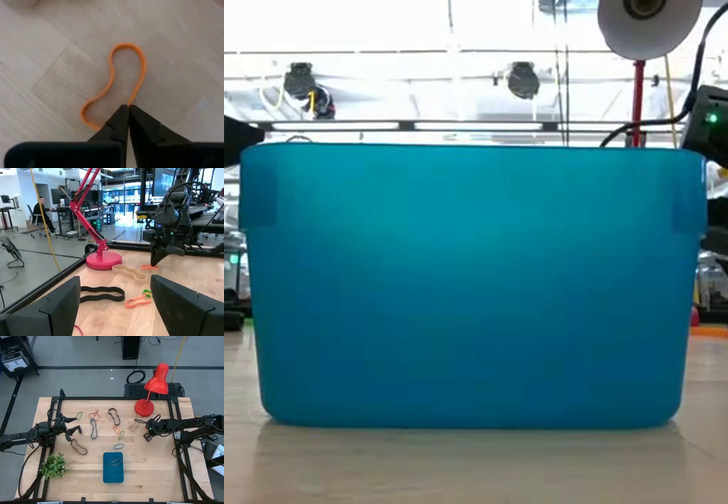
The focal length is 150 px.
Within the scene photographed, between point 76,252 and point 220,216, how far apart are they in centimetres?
259.0

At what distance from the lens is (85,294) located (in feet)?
1.341

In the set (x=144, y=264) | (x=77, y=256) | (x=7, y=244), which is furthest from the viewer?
(x=77, y=256)

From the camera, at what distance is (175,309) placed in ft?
0.257

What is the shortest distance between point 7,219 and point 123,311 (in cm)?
621.0

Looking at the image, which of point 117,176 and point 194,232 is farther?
point 117,176

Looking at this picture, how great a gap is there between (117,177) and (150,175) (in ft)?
11.868

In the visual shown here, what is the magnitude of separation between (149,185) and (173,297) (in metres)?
1.386

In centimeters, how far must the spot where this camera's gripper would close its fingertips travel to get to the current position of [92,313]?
26.2

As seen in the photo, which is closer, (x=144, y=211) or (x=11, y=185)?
(x=144, y=211)

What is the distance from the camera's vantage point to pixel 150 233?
1.713ft

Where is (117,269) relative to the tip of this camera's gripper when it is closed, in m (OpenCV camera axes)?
(0.014, 0.040, 0.428)

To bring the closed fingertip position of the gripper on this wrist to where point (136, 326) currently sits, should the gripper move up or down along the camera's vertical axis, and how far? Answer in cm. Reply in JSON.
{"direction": "down", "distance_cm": 13.0}

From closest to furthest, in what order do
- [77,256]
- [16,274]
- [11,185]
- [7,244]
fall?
1. [16,274]
2. [7,244]
3. [77,256]
4. [11,185]

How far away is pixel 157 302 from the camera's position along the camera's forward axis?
96mm

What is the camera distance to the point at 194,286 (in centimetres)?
45.0

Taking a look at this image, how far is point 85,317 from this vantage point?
32.7cm

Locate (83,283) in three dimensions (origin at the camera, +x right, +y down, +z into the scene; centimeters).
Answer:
(-8.8, 9.9, 46.2)

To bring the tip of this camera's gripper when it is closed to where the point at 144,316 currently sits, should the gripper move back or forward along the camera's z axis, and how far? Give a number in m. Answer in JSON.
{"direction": "forward", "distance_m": 0.222}

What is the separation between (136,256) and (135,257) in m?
0.022

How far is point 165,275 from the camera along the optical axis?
516 millimetres

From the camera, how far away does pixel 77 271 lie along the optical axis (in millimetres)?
551

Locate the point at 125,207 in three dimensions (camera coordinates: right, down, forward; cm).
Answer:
(40.1, -136.1, 472.8)

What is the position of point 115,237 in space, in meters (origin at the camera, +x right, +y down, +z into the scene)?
(0.075, -0.333, 3.582)

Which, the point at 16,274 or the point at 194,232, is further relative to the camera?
the point at 16,274

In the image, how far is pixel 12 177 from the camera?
4892mm
